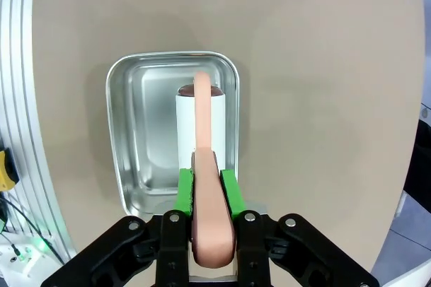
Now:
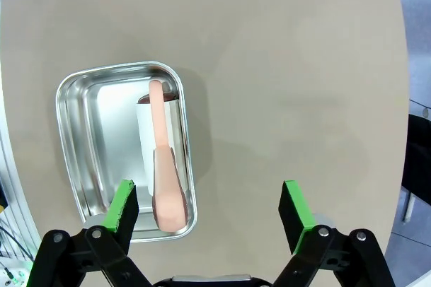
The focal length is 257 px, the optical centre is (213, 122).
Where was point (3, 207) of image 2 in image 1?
[15, 182]
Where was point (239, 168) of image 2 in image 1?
[270, 155]
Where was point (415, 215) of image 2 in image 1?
[405, 210]
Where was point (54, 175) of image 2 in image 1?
[86, 154]
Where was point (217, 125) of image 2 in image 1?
[255, 114]
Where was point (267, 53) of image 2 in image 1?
[306, 51]
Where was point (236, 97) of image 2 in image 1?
[274, 90]
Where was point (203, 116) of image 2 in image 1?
[243, 105]
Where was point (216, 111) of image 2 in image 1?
[255, 101]
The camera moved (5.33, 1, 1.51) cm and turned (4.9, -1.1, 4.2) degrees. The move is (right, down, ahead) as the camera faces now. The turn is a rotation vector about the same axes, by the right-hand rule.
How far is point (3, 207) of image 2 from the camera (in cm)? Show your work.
Same point in image 1: (15, 182)
Lens distortion: too large to triangulate
Depth ≈ 40.3 cm
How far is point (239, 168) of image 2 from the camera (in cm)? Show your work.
Same point in image 1: (270, 155)
Lens distortion: small
Without the rotation = (270, 155) rotated by (-4.9, 1.1, -4.2) degrees = (279, 173)
Parallax in x = 279 − 239 = 40 px
Pixels from centre = 279 − 213 = 66 px
Depth = (focal length × move right − pixels from centre × move ahead) / parallax = (257 × 5.33 − 66 × 1.51) / 40 = (1369.81 − 99.66) / 40 = 1270.15 / 40 = 31.8 cm
